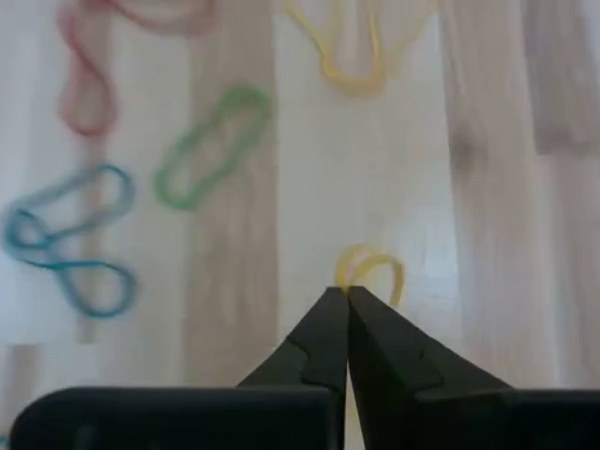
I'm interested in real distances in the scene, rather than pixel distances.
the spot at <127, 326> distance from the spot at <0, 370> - 6.6 cm
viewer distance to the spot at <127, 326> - 20.5 cm
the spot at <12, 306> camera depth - 21.0 cm
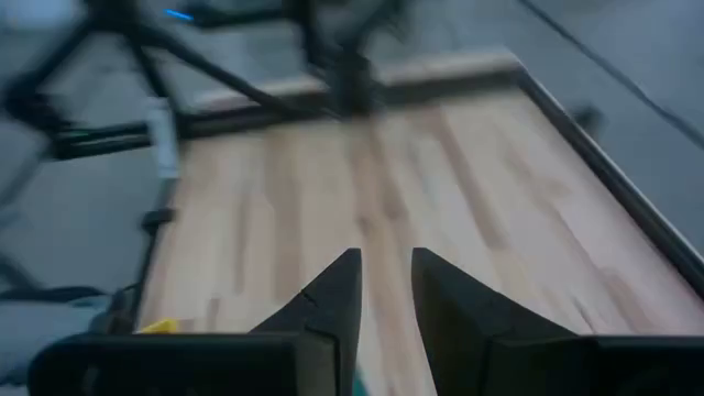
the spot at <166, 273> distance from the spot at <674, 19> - 371.3 cm
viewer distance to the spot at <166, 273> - 53.2 cm
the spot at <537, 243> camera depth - 51.2 cm
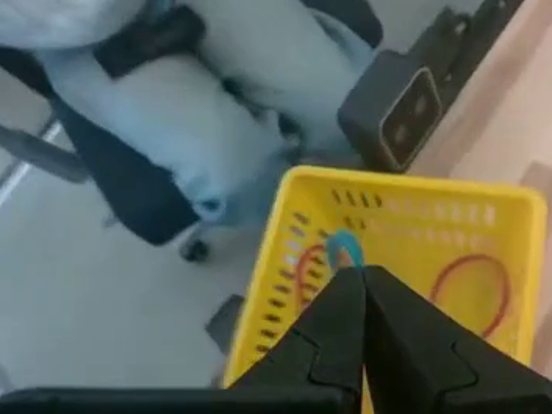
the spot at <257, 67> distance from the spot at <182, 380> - 79.5 cm
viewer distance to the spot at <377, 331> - 8.4 cm
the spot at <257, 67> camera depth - 64.9 cm
